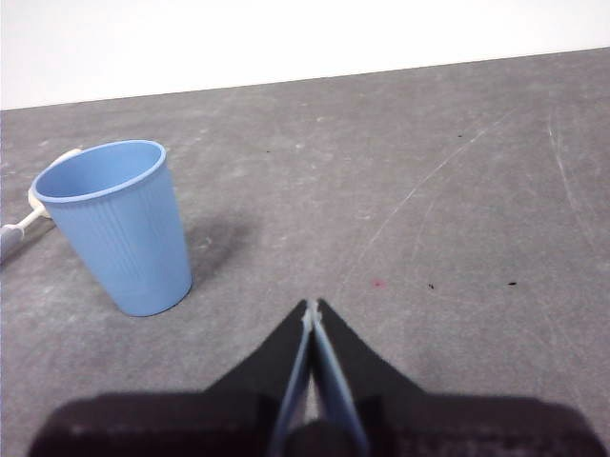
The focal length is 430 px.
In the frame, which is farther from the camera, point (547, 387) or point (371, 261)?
point (371, 261)

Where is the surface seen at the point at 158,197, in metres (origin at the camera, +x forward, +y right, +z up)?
(0.273, -0.098, 0.019)

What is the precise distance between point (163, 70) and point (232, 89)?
0.12 meters

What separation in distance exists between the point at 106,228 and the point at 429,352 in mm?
207

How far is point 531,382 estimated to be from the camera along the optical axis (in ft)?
0.76

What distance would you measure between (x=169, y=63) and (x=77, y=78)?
175mm

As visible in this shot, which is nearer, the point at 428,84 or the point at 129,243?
the point at 129,243

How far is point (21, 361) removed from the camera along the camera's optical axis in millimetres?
291

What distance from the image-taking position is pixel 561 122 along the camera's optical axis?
47.4cm

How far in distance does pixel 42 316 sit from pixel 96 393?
0.10 metres

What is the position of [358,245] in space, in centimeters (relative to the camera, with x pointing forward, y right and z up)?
(34.7, 3.7, -1.5)

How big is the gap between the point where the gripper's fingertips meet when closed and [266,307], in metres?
0.18

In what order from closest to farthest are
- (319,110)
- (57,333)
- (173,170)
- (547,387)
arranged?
(547,387)
(57,333)
(173,170)
(319,110)

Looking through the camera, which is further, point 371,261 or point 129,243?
point 371,261

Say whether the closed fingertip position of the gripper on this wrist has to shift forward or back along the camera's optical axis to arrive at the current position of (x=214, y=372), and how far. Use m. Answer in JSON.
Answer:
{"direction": "forward", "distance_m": 0.130}

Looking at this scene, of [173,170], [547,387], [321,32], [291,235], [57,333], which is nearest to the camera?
[547,387]

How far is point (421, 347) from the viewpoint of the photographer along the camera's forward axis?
25.9cm

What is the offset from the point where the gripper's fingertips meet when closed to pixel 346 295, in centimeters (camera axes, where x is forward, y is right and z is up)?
(16.9, 2.4, -2.3)

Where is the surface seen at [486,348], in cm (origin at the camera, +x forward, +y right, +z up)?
(25.2, 10.2, -7.1)

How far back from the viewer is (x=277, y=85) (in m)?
0.73

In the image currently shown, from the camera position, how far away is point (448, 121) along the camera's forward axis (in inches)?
20.46

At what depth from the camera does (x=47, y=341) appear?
30.3 cm

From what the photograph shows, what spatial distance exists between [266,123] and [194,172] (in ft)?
0.48

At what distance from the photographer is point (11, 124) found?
745mm

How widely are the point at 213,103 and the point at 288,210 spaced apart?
14.78 inches

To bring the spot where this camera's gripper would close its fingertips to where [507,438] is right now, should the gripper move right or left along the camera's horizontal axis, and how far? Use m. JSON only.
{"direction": "right", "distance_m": 0.024}

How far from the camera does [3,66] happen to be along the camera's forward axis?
2.509 ft
